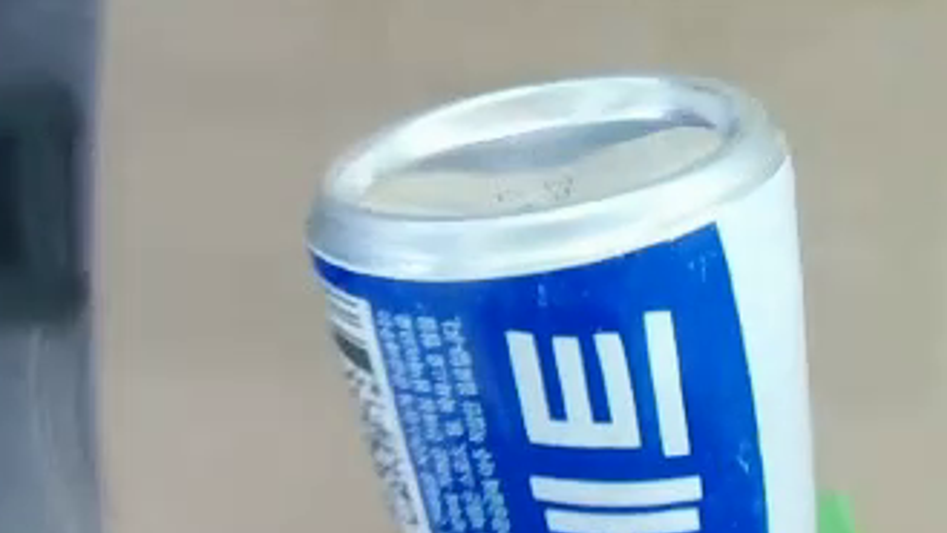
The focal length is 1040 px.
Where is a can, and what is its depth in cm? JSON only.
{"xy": [559, 263], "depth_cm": 9.5}
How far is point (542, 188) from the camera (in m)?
0.101
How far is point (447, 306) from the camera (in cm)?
9.8
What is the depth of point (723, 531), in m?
0.107
